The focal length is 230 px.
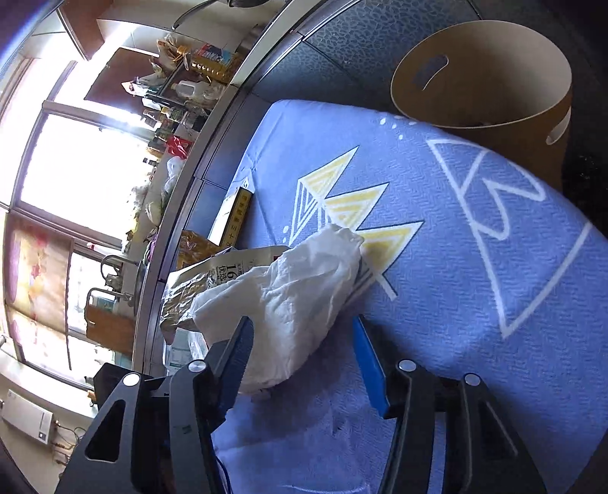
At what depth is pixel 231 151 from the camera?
28.18 inches

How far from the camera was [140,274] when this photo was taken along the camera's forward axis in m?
0.80

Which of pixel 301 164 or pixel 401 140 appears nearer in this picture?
pixel 401 140

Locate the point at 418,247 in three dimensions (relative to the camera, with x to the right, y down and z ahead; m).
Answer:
(0.058, -0.007, 0.103)

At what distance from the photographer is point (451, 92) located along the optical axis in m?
0.19

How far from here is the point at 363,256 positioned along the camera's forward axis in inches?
5.23

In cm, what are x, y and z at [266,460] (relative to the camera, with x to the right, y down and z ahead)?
(-3.0, 17.9, 15.3)

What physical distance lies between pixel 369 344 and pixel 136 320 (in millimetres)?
951

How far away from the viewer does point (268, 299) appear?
144 mm

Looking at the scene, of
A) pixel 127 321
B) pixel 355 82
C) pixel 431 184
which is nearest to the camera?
pixel 431 184

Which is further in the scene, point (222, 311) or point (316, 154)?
point (316, 154)

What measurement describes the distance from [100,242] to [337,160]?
1.48m

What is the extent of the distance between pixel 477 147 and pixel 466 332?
0.276 ft

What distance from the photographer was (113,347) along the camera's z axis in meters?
1.06

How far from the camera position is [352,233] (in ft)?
0.44

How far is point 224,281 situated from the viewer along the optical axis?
0.550 feet

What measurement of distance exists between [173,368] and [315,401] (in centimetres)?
29.7

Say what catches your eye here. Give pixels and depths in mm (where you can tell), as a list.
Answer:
- crumpled white tissue (296, 296): 132 mm
- brown paper bin (490, 76)
- yellow-edged box (239, 213): 295 mm
- silver foil bag (198, 285): 175 mm
